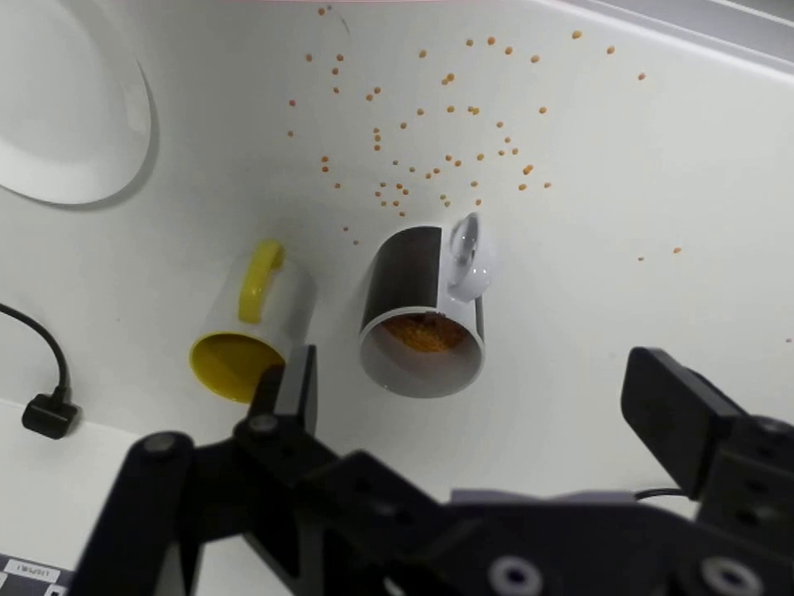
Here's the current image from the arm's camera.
**Question:** Rotating the image by a half turn, which half holds the yellow-handled mug at [260, 315], left or right?
A) right B) left
**Answer:** A

**Question:** Suppose the black-and-white mug at [421, 346] is rotated so it points at the yellow-handled mug at [260, 315]. Does it then point left or right in the camera's view?
A) right B) left
**Answer:** B

**Question:** Turning the camera which way, left or right, would fail to move the white plate at [13, 71] toward the centre of the frame?
A) right B) left
**Answer:** A

